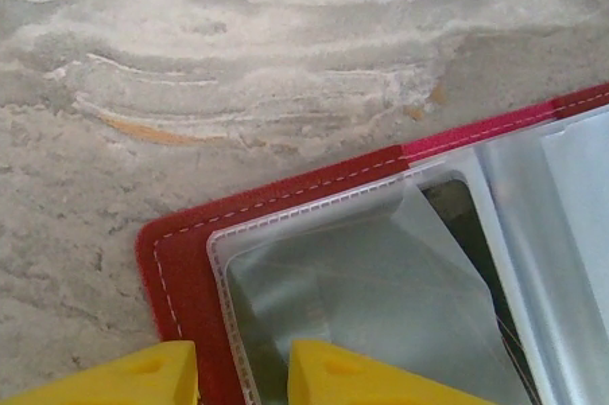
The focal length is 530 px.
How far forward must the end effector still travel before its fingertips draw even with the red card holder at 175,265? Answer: Around 11 mm to go.
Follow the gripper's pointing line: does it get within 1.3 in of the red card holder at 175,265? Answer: yep
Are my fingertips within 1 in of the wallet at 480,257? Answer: nope
